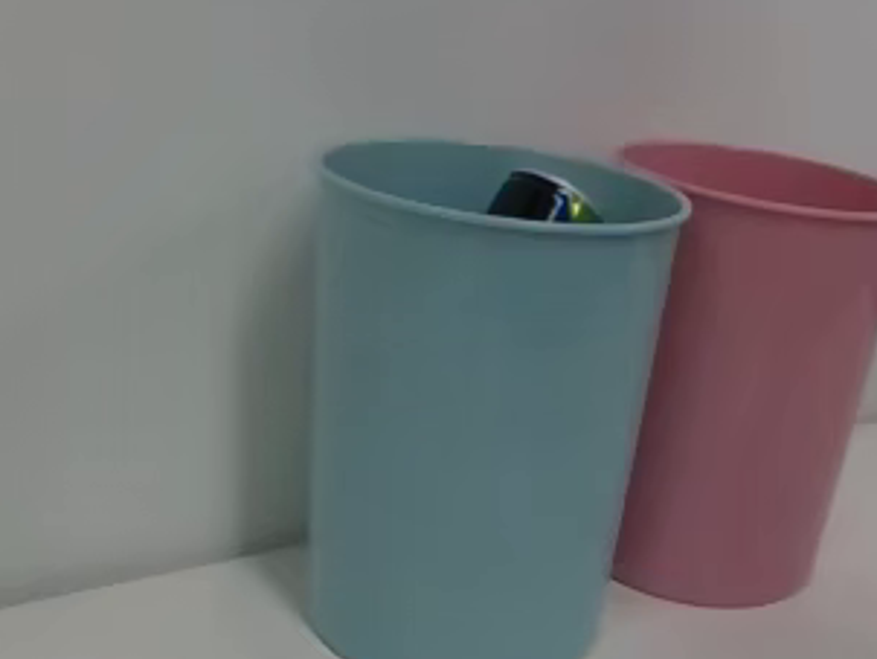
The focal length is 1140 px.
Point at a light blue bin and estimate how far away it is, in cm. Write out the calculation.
Pixel: (474, 428)
Edges: (314, 403), (635, 435)
Apparent size = √((635 - 314)² + (435 - 403)²) = 323 px
Physical size ≈ 13.7 cm
Depth = focal length · physical size / apparent size = 1140 · 13.7 / 323 = 48.4 cm
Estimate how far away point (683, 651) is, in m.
0.563
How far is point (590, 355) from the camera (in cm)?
45.5
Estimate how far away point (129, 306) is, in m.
0.511
